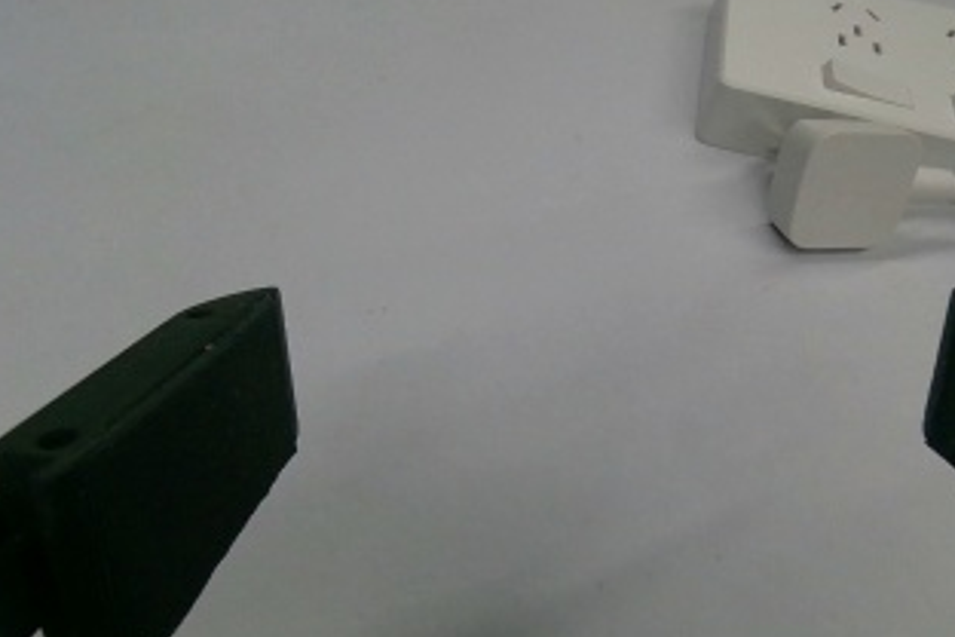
<question>narrower than 0.02 metres, the plug seen at (x=849, y=160)? Yes or no?</question>
<answer>no</answer>
<question>What's the distance from my viewpoint to the plug seen at (x=849, y=160)?</question>
<answer>The camera is 0.18 metres from the plug seen at (x=849, y=160).</answer>
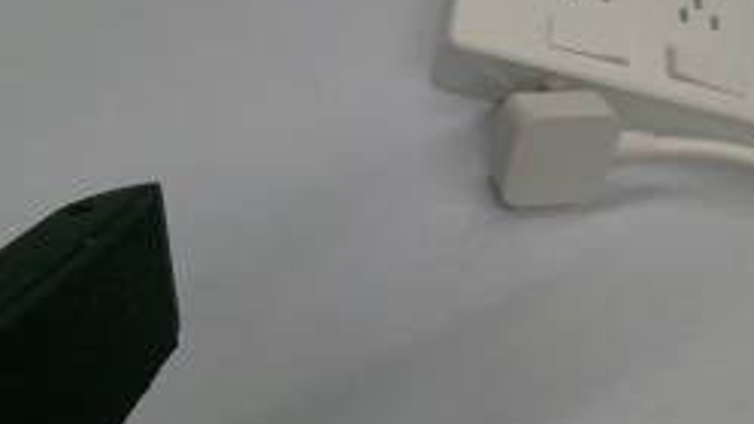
<question>What's the distance from my viewpoint to the plug seen at (x=558, y=128)?</question>
<answer>The camera is 0.20 metres from the plug seen at (x=558, y=128).</answer>
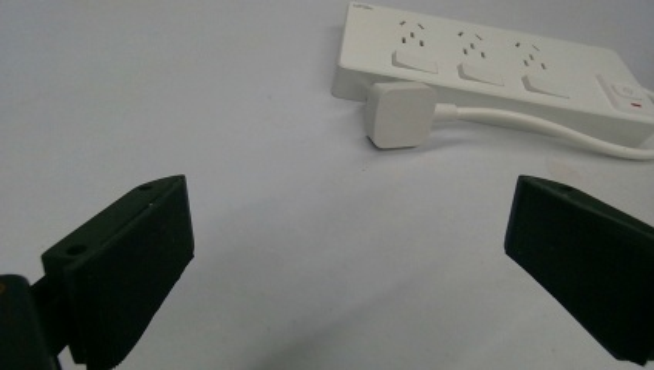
<question>What's the distance from my viewpoint to the plug seen at (x=400, y=104)?</question>
<answer>The camera is 0.18 metres from the plug seen at (x=400, y=104).</answer>
